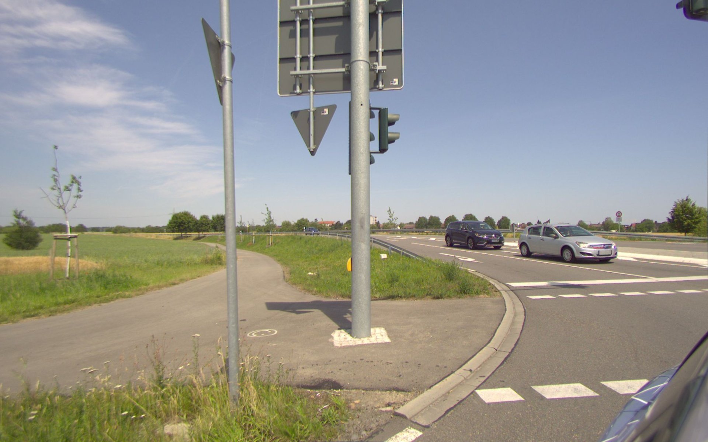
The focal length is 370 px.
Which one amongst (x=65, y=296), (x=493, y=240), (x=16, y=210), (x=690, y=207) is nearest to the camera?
(x=65, y=296)

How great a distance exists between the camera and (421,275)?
1053 cm

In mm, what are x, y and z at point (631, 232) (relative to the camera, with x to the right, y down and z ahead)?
(20007, 1059, 25997)

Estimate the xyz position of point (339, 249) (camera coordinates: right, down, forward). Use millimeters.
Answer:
(-728, 2255, 26511)

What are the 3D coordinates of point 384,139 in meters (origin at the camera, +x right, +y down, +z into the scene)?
(0.50, -1.06, 5.21)

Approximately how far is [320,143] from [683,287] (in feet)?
28.2

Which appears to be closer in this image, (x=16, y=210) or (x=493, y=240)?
(x=493, y=240)

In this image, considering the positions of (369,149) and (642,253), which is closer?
(369,149)

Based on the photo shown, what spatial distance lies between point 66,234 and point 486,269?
15.3 meters

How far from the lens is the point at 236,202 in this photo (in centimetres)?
284

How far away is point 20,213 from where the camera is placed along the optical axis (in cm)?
6103

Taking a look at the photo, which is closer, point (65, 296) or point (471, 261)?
point (65, 296)

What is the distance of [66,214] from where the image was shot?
46.1 ft

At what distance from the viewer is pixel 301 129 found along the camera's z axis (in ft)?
19.2

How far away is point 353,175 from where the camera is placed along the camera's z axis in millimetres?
5171

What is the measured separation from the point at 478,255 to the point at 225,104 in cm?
1641

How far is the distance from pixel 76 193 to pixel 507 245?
2239 centimetres

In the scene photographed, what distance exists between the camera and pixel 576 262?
539 inches

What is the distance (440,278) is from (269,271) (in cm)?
885

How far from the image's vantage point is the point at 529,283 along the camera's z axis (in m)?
9.11

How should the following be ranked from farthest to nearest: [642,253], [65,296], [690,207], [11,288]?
[690,207] → [642,253] → [11,288] → [65,296]

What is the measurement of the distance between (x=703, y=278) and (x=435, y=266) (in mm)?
6817

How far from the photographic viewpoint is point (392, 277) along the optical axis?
10.7 m
